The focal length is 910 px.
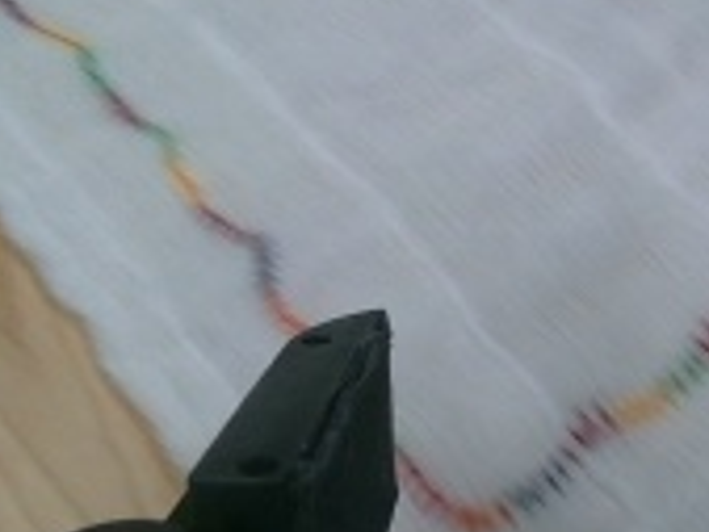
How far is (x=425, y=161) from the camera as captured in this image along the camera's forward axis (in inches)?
7.01

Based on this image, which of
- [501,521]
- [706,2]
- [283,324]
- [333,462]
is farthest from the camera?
[706,2]

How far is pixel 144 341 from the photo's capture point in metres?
0.16

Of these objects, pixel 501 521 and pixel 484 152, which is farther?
pixel 484 152

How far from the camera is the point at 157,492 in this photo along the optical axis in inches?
5.83

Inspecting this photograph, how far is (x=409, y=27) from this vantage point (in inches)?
7.79

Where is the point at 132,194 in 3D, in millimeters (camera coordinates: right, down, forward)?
(-39, -13, 180)

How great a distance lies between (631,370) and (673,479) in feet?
0.07

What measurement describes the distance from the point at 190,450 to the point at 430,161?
0.07 m

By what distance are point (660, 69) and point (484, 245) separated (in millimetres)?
59

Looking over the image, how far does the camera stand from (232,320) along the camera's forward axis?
0.16 m

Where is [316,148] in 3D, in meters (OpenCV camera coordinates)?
(-0.006, -0.022, 0.182)

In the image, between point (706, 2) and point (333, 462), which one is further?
point (706, 2)

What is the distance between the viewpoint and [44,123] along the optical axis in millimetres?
192

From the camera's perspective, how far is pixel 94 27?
0.20 meters

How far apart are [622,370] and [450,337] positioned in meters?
0.03

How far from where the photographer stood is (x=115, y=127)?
190 millimetres

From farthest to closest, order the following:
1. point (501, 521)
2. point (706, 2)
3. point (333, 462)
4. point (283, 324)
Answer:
point (706, 2) > point (283, 324) > point (501, 521) > point (333, 462)

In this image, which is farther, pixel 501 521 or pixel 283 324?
pixel 283 324

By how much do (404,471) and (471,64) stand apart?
0.292 ft

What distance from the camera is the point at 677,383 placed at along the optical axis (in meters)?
0.15

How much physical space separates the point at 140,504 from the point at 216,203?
0.06 m

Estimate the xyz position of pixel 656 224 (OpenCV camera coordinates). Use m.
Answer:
(0.057, -0.008, 0.165)
